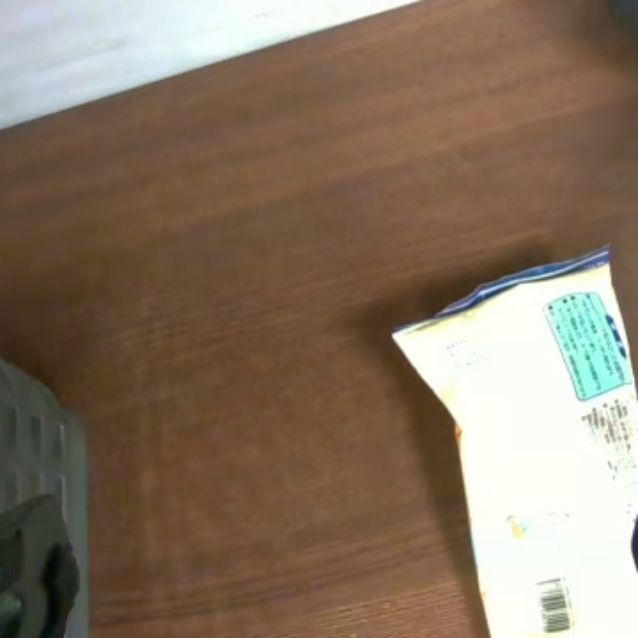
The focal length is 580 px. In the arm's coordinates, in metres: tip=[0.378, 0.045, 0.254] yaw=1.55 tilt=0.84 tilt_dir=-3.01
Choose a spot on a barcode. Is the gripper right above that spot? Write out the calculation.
Barcode: pixel (552, 587)
Where the gripper would land: (424, 538)
Gap right in the picture: about 0.068 m
Gap up in the picture: about -0.025 m
Picture right, in the arm's axes = (cos(yaw), sin(yaw)) = (cos(1.55), sin(1.55)) = (0.021, 1.000)
Picture up, in the arm's axes = (-sin(yaw), cos(yaw)) = (-1.000, 0.021)
Move = gap right * picture right + gap up * picture up = 0.068 * (0.021, 1.000) + (-0.025) * (-1.000, 0.021) = (0.026, 0.067) m
Goal = tip + move = (0.378, 0.045) + (0.026, 0.067) = (0.404, 0.112) m
Distance to move = sqrt(0.026^2 + 0.067^2) = 0.072 m
Lined up (within 0.02 m)? 0.072 >= 0.02, so no
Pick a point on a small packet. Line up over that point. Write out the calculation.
Small packet: pixel (516, 355)
Where the gripper would land: (424, 538)
Gap right in the picture: about 0.057 m
Gap up in the picture: about 0.096 m
Picture right, in the arm's axes = (cos(yaw), sin(yaw)) = (cos(1.55), sin(1.55)) = (0.021, 1.000)
Picture up, in the arm's axes = (-sin(yaw), cos(yaw)) = (-1.000, 0.021)
Move = gap right * picture right + gap up * picture up = 0.057 * (0.021, 1.000) + 0.096 * (-1.000, 0.021) = (-0.095, 0.059) m
Goal = tip + move = (0.378, 0.045) + (-0.095, 0.059) = (0.283, 0.104) m
Distance to move = sqrt((-0.095)^2 + 0.059^2) = 0.112 m
Lined up before the move (within 0.02 m)? 0.112 >= 0.02, so no
